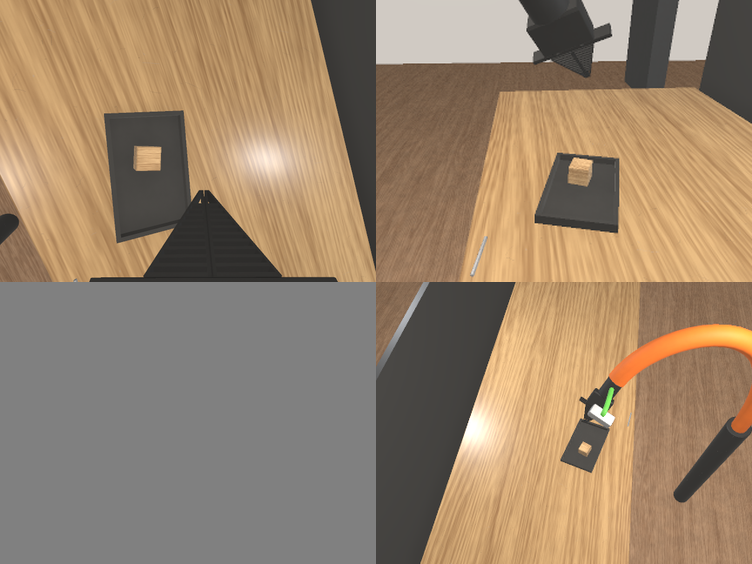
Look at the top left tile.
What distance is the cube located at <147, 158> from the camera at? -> approx. 0.293 meters
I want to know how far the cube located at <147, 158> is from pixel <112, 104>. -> approx. 0.099 meters
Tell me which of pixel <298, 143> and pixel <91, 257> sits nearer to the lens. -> pixel <91, 257>
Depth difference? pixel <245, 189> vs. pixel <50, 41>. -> approx. 0.124 meters
